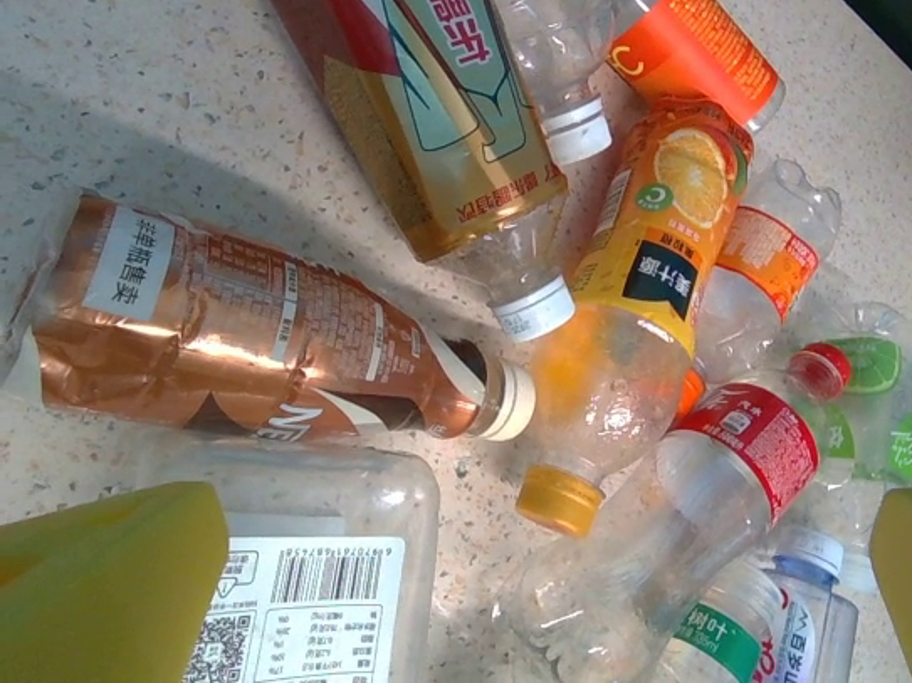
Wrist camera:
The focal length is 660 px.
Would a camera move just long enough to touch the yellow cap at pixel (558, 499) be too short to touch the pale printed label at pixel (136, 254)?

No

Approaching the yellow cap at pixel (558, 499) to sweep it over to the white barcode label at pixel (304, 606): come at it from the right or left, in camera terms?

Right

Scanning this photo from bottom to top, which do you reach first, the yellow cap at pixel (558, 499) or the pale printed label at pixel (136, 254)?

The yellow cap

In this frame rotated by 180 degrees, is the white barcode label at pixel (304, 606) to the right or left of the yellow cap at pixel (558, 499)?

Right

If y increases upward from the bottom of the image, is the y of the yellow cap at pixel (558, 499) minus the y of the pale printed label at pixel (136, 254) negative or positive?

Negative

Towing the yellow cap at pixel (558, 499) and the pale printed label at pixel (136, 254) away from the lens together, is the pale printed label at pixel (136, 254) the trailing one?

Yes

